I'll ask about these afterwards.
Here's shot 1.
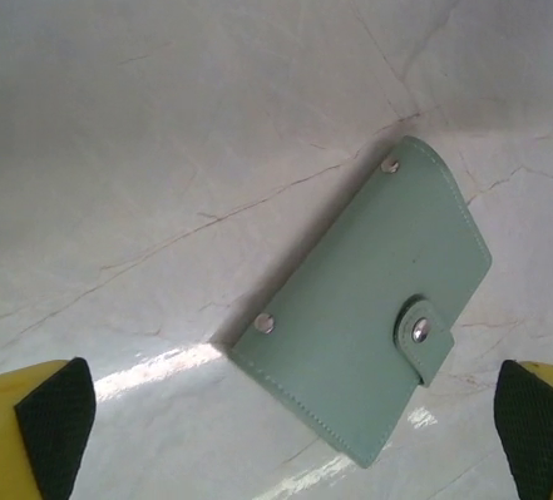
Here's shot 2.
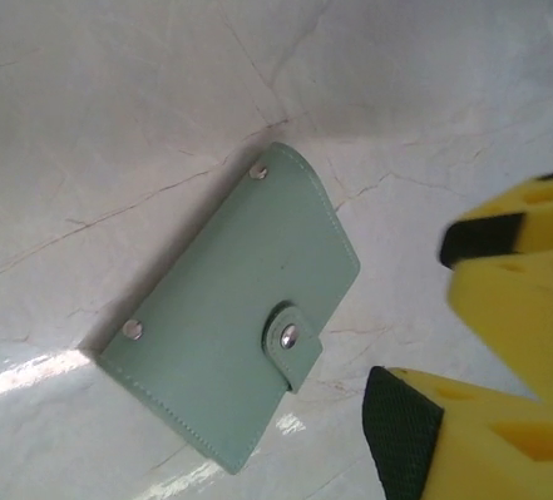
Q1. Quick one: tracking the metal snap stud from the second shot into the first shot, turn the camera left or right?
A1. right

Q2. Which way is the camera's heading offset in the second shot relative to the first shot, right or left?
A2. right

